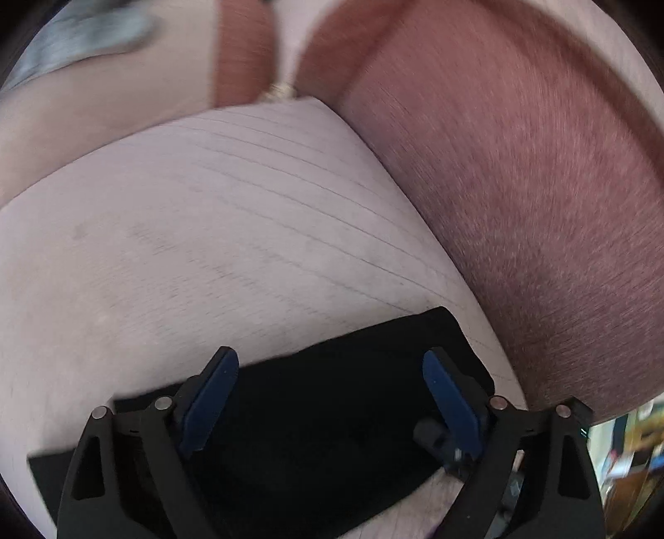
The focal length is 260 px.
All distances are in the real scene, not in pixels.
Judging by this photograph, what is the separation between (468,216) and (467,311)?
0.129 m

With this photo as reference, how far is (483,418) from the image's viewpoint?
0.202 feet

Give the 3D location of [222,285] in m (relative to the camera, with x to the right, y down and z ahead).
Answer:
(-0.087, 0.006, 0.193)

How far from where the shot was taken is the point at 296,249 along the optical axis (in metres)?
0.227

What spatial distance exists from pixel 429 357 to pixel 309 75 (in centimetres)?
46.9

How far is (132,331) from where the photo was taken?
0.498 feet

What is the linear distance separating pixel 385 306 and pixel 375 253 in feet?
0.184

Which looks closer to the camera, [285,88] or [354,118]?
[285,88]

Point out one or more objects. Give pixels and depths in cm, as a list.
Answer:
- red cushion (519, 187): 23.2 cm
- pants (324, 422): 15.3 cm

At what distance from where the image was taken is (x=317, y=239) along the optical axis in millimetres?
239

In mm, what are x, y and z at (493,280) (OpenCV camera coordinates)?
(218, 4, 291)

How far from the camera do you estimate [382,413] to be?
166 millimetres

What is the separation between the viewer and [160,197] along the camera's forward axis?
20.4 cm

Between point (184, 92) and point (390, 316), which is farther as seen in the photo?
point (184, 92)

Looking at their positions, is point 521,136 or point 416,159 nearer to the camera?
point 521,136

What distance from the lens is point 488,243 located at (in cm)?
28.5

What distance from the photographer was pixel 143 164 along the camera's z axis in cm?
21.4

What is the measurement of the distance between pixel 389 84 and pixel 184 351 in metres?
0.460
